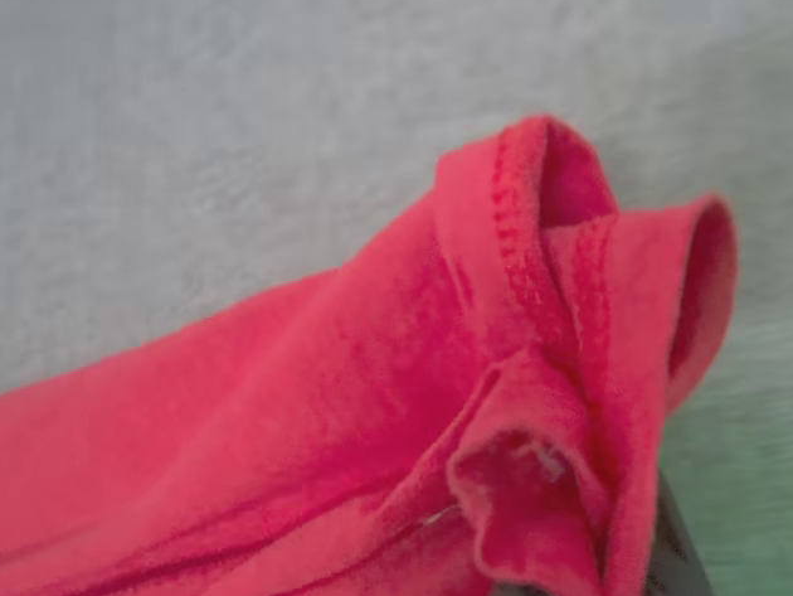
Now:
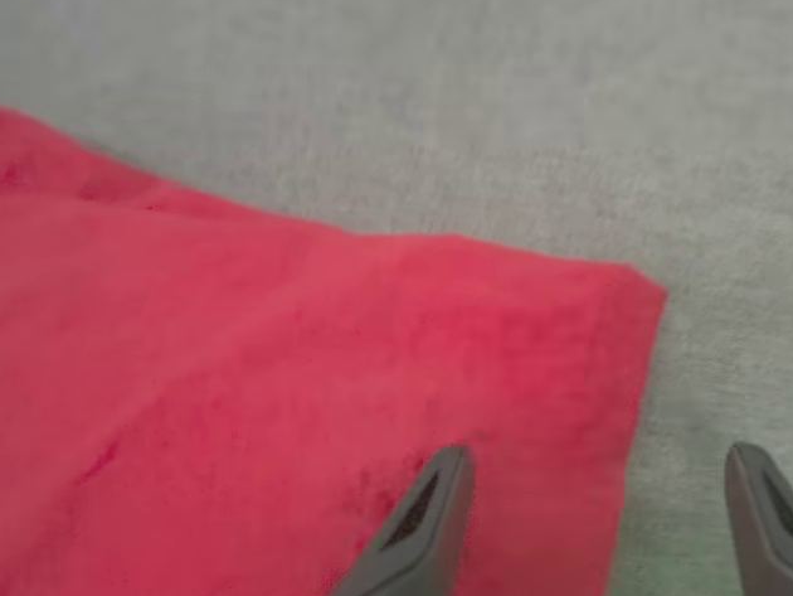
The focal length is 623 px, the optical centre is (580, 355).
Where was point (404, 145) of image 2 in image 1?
[76, 225]
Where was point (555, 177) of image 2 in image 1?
[225, 188]
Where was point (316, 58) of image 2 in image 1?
out of view
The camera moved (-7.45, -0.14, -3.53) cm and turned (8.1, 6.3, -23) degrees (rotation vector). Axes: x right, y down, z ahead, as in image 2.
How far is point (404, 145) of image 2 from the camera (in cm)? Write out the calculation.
Match in image 1: (76, 225)
Lens distortion: too large to triangulate
Depth: about 18.5 cm
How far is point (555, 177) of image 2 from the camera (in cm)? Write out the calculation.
Match in image 1: (225, 188)
Lens distortion: small
With the camera's turn undone = (225, 188) rotated by (-8.1, -6.3, 23) degrees = (229, 130)
Parallax in x = 229 - 555 = -326 px
Pixels from centre = 229 - 580 = -351 px
Depth = (focal length * move right - pixels from centre * move ahead) / parallax = (623 * (-7.45) - (-351) * (-3.53)) / (-326) = (-4641.35 - 1239.03) / (-326) = -5880.38 / (-326) = 18.0 cm
